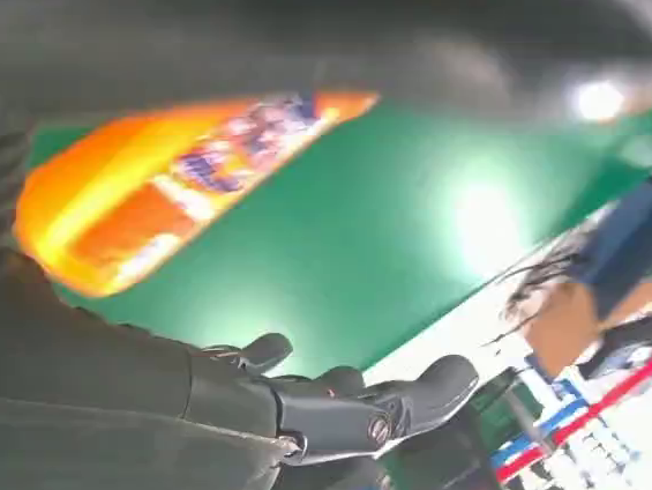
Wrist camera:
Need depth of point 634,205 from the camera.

Approx. 80.6 cm

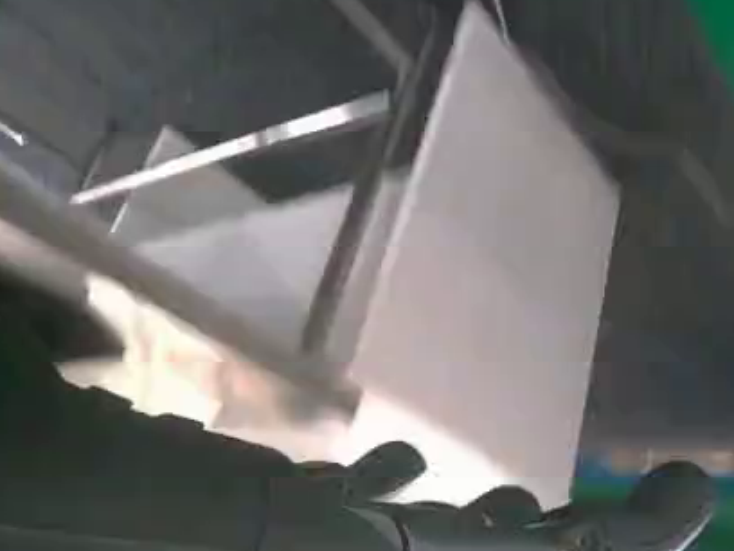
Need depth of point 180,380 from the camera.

Approx. 94.8 cm

